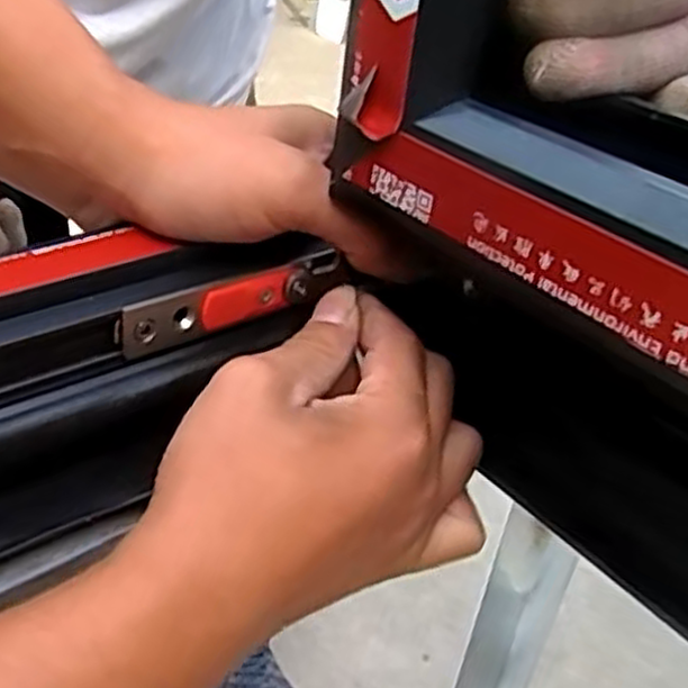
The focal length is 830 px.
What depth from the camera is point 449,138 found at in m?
0.227

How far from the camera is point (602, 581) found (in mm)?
1465

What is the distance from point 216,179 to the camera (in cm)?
27.8

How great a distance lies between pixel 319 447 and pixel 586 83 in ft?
0.420

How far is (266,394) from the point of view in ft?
0.856

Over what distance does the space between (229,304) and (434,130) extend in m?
0.105

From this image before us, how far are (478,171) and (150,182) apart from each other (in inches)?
4.68

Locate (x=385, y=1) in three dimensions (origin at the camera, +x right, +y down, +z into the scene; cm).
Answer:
(1.0, -9.4, 22.7)

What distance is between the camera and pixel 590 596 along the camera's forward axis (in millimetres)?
1453

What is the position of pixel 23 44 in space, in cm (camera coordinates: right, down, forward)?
(-11.0, -10.2, 26.4)

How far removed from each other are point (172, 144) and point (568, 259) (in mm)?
143

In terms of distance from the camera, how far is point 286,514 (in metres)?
0.245

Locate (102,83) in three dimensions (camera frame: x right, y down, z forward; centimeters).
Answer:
(-8.5, -9.1, 27.5)

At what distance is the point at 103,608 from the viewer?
216 millimetres

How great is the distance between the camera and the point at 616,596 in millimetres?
1447

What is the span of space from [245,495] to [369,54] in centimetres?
13.2

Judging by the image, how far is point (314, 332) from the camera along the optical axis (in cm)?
29.7
